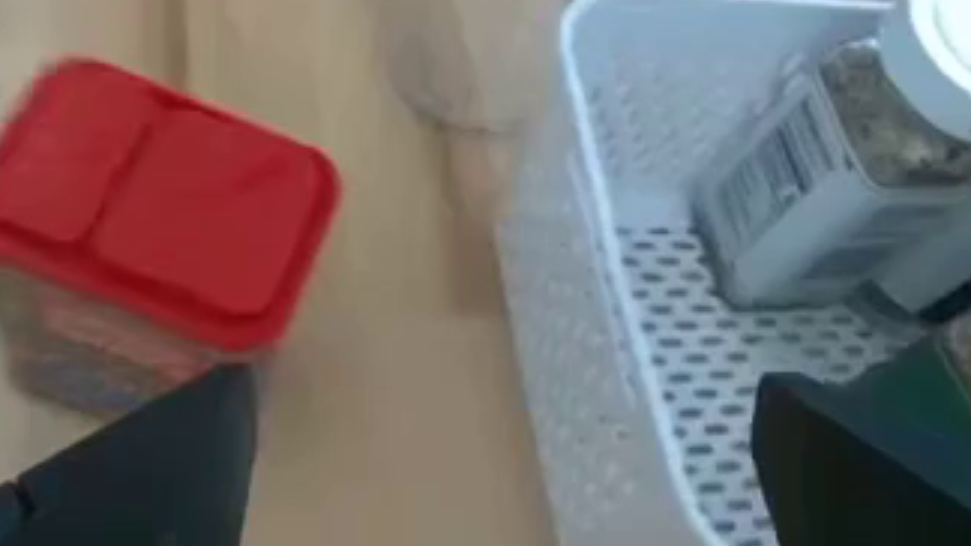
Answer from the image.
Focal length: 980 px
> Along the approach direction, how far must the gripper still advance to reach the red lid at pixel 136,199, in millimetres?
78 mm
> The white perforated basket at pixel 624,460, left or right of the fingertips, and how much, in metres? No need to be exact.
right: 0.03 m
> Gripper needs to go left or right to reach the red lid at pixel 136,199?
left
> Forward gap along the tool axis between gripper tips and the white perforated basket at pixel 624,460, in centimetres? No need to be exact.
8 cm
